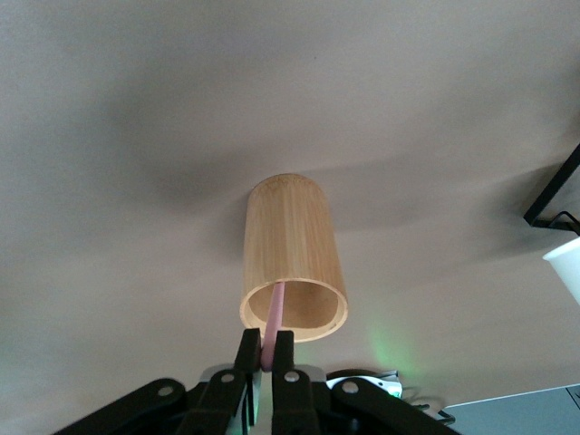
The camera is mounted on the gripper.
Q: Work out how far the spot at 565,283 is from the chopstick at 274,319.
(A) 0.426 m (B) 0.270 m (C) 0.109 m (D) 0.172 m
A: (B) 0.270 m
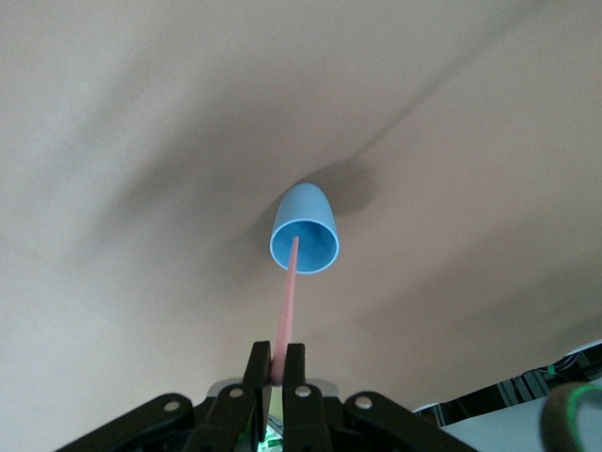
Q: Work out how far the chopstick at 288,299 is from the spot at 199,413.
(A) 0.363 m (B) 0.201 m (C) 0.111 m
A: (C) 0.111 m
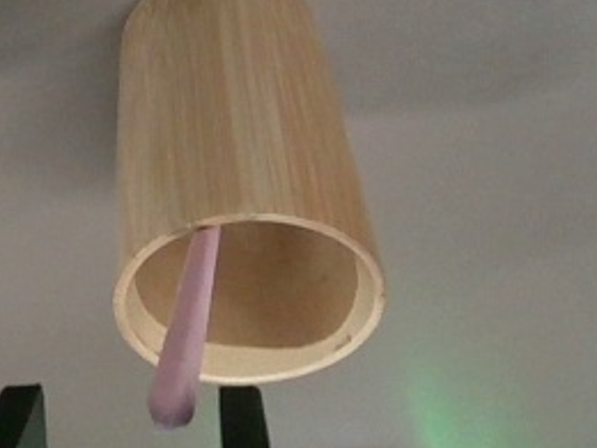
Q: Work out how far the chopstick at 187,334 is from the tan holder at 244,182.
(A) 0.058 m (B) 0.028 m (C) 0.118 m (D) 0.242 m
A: (A) 0.058 m
